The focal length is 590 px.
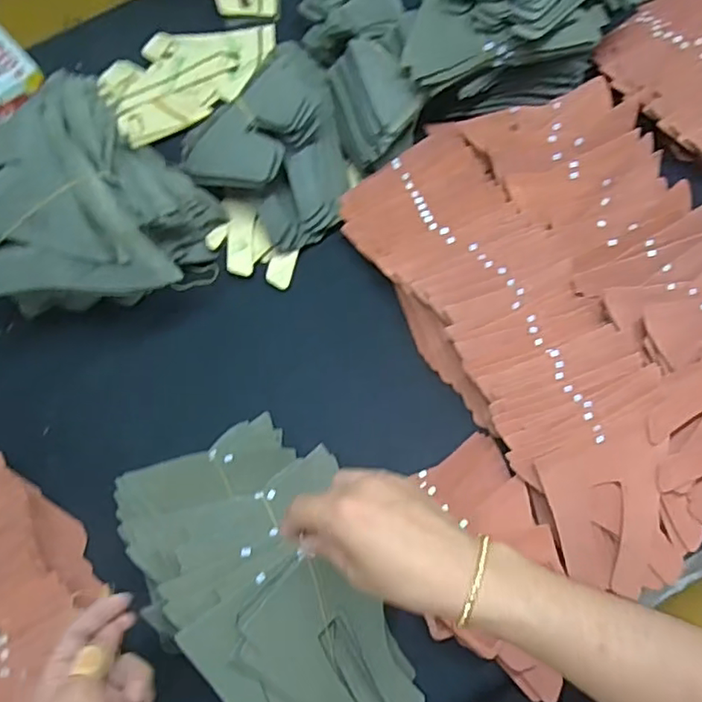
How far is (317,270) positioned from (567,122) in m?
0.328

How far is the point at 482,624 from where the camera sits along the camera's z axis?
316 millimetres

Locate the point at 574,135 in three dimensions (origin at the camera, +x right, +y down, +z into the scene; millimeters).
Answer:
(250, -240, 672)

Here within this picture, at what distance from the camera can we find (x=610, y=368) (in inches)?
23.40

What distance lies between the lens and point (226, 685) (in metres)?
0.475

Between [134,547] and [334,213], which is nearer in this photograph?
[134,547]

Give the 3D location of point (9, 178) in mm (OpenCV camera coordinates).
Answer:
(-312, -157, 533)

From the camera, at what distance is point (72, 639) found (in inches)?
15.35

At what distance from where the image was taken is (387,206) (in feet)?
2.268

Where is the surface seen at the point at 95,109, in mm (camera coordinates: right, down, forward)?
(-243, -229, 561)

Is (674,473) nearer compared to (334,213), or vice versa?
(674,473)

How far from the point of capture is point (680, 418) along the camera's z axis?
584 millimetres

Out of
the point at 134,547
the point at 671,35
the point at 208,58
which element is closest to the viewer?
the point at 134,547

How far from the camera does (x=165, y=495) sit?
56.9 cm

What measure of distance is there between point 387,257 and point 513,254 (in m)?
0.135

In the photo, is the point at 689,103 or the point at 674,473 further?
the point at 689,103

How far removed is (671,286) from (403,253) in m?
0.276

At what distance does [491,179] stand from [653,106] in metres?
0.213

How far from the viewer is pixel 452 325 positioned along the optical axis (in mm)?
606

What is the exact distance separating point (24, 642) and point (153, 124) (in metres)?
0.606

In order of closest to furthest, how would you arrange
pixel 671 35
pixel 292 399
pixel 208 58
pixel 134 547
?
pixel 134 547
pixel 292 399
pixel 671 35
pixel 208 58

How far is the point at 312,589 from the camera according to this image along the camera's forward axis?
0.501 meters

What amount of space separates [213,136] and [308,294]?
0.205m
